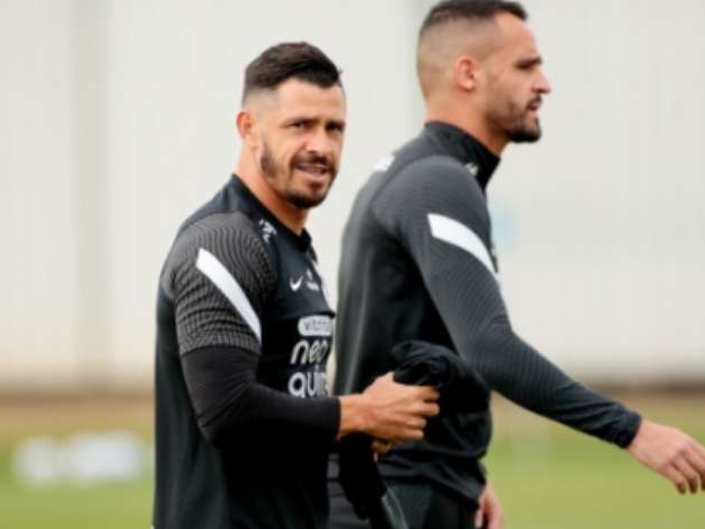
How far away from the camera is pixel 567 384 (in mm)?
12929

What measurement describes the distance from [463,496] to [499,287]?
0.93m

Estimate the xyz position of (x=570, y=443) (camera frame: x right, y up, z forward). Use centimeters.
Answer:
(260, -215, 5206)

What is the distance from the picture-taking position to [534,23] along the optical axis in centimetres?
5646

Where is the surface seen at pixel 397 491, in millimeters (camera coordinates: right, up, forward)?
(145, -726, 13939)

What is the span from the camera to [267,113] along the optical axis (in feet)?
38.5

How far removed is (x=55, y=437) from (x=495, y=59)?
3642cm

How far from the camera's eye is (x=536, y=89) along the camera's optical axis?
586 inches

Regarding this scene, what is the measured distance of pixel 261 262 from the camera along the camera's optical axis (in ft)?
36.9

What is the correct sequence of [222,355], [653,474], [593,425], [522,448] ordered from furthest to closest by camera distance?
[522,448] > [653,474] > [593,425] > [222,355]

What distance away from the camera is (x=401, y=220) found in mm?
13890

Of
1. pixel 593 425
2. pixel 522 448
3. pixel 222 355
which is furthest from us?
pixel 522 448

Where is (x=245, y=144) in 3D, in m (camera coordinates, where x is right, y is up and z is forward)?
(-0.29, 0.33, 11.88)

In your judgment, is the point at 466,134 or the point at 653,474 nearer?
the point at 466,134

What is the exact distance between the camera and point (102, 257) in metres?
55.1

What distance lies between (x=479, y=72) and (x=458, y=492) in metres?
1.65

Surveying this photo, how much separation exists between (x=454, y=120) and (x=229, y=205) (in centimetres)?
338

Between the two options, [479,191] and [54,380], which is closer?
[479,191]

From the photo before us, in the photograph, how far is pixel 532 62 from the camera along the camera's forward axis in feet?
49.3

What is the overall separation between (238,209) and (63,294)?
42.9 metres

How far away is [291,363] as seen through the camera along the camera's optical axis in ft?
37.7

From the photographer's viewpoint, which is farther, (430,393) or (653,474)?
(653,474)

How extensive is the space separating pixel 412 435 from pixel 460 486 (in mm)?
2552
